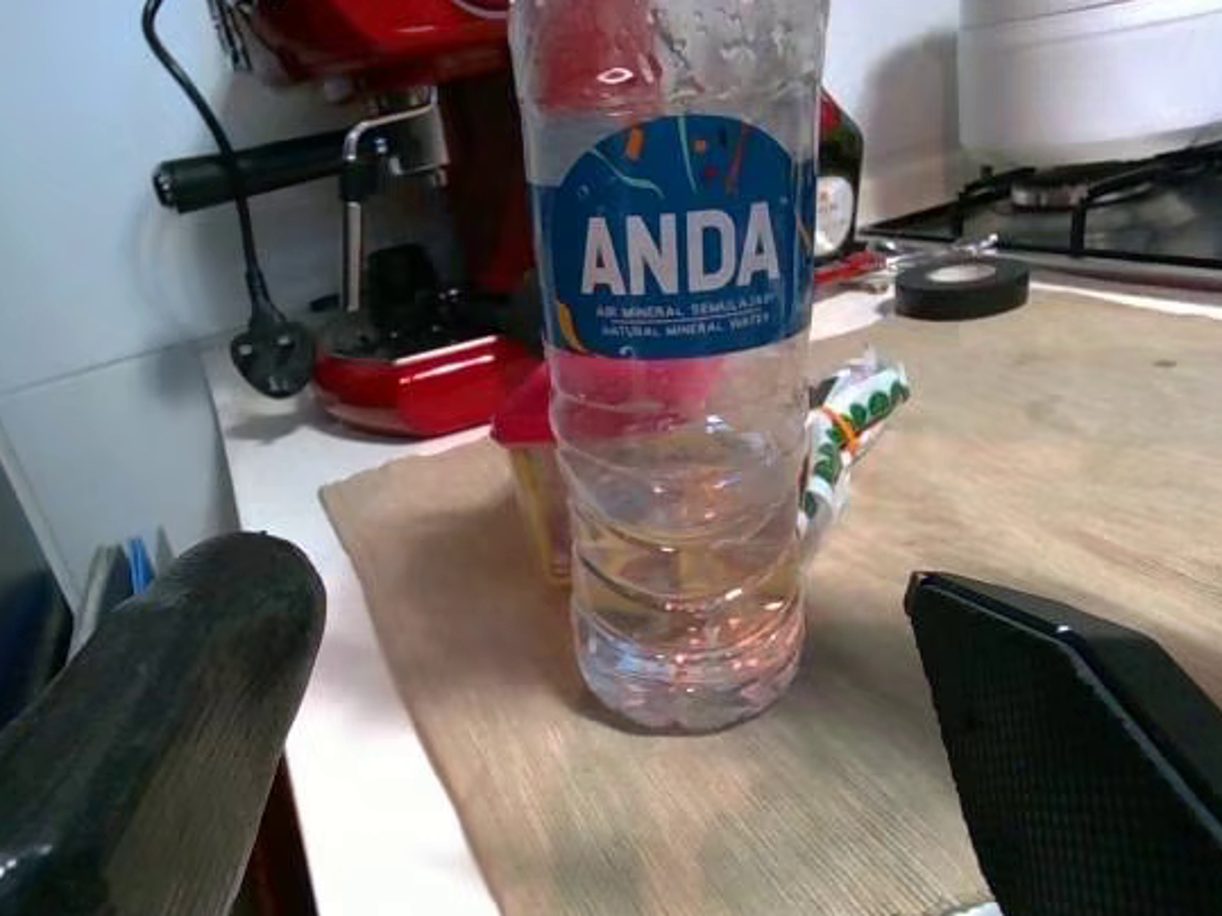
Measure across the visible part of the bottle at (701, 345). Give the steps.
Actual size ≈ 5.6 cm
Edges: (547, 345), (808, 345)
Size in the image = 808 − 547 = 261 px
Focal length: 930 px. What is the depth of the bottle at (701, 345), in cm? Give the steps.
Depth = focal length × actual size ÷ size in the image = 930 × 5.6 ÷ 261 = 20.0 cm
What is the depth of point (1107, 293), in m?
0.506
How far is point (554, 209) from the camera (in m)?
0.184
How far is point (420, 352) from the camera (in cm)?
49.3
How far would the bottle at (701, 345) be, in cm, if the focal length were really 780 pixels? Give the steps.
Depth = focal length × actual size ÷ size in the image = 780 × 5.6 ÷ 261 = 16.7 cm
